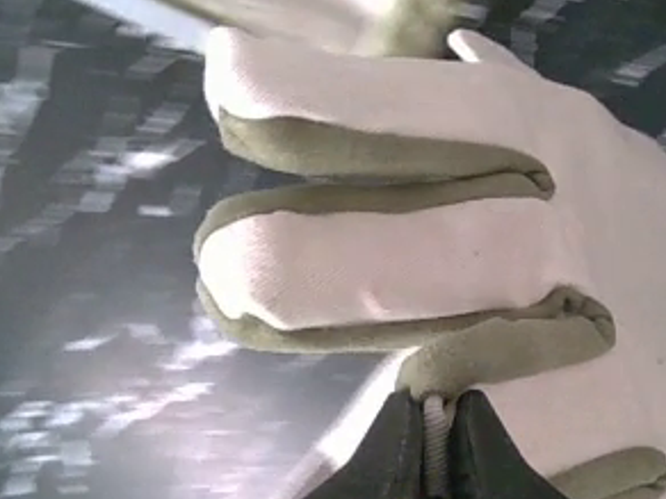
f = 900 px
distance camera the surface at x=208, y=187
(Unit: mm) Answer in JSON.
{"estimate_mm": 443}
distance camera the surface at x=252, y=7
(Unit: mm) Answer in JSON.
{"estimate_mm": 413}
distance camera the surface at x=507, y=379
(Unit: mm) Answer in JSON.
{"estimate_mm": 146}
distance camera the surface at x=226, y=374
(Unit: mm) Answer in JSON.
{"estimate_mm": 431}
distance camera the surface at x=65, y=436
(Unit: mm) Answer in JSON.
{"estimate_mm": 460}
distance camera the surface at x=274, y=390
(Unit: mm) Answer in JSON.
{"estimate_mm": 422}
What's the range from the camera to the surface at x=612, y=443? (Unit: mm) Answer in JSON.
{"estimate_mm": 161}
